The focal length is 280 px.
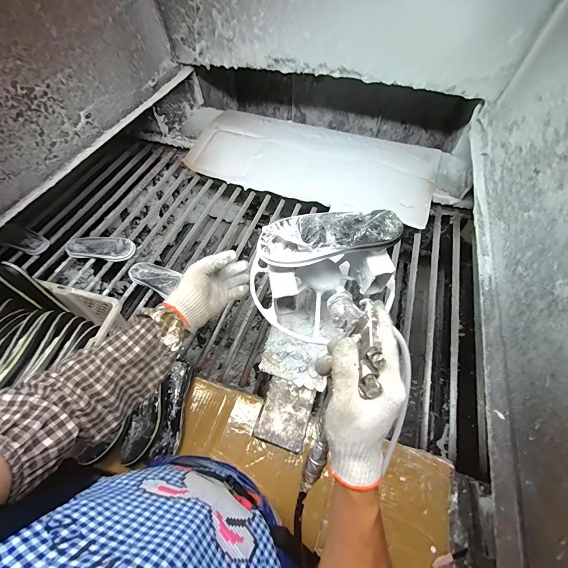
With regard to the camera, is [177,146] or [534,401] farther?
[177,146]

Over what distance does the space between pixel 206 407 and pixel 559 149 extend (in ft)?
3.132

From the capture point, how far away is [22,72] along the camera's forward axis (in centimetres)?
75.1

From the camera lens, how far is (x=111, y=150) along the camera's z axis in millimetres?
1284

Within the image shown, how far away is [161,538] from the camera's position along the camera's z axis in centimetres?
25.4

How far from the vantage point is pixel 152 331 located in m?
0.430

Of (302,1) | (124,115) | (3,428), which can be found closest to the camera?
(3,428)

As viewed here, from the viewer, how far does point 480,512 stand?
1.753 feet

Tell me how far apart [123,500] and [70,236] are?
1042 mm

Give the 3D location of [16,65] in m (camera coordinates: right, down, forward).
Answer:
(-0.700, -0.573, 0.735)

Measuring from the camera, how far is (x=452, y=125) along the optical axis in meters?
1.466

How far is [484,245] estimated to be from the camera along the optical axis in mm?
756

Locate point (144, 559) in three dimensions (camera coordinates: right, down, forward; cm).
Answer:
(-11.2, 22.1, 22.6)

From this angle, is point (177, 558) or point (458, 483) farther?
point (458, 483)

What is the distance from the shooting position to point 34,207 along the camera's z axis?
46.03 inches

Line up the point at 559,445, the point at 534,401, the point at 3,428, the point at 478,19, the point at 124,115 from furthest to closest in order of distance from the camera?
the point at 124,115 > the point at 478,19 > the point at 534,401 > the point at 559,445 > the point at 3,428

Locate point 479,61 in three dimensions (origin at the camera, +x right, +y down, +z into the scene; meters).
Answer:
(0.623, -0.708, 0.894)

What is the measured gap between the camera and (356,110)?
158.9 cm

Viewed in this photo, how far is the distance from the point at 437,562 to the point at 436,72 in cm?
133.2

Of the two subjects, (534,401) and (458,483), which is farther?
(458,483)

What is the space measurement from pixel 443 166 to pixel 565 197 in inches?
26.69

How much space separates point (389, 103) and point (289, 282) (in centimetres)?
153.6

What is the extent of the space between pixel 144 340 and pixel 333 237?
1.084ft
